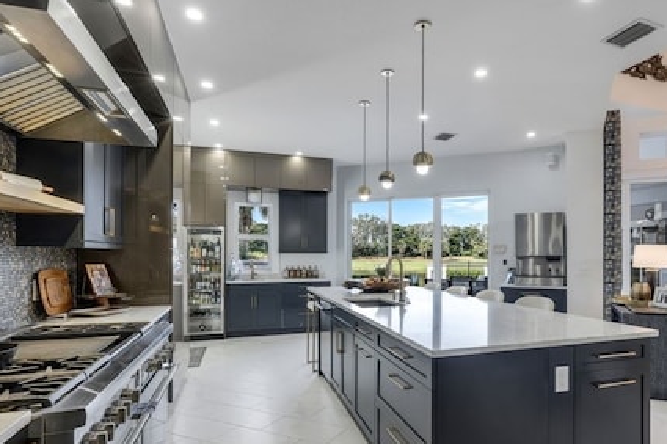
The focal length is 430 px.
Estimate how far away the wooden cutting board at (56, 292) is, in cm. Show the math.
Endpoints: (54, 267), (54, 317)
Physical size ≈ 32.3 cm
Size in the image = 317 − 267 = 50 px
Distance from the camera = focal length × physical size ÷ size in the image = 430 × 32.3 ÷ 50 = 277.8 cm
